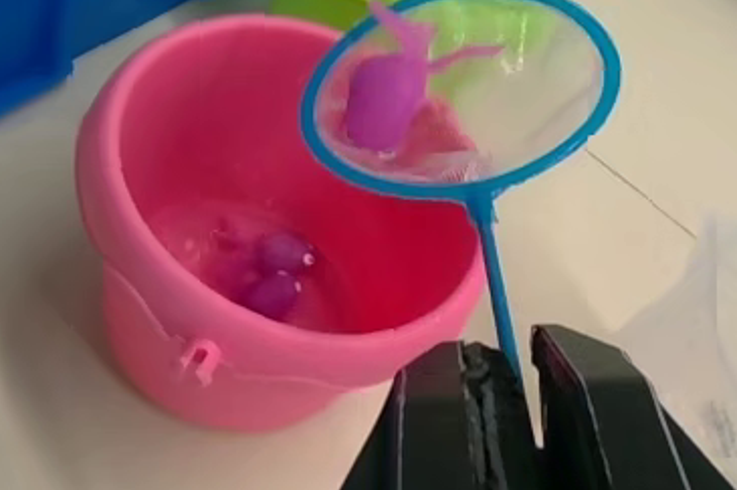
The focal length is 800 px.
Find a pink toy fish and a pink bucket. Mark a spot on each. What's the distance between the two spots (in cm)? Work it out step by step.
Pink toy fish: pixel (388, 83), depth ≈ 20.4 cm
Pink bucket: pixel (219, 365), depth ≈ 20.3 cm
Gap across the image ≈ 8.4 cm
Depth gap = 20.4 - 20.3 = 0.1 cm
Straight-line distance = sqrt(gap across the image^2 + depth gap^2) = sqrt(8.4^2 + 0.1^2) = 8.4 cm
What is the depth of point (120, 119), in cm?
20.3
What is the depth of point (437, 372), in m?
0.081
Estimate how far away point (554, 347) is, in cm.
8.1
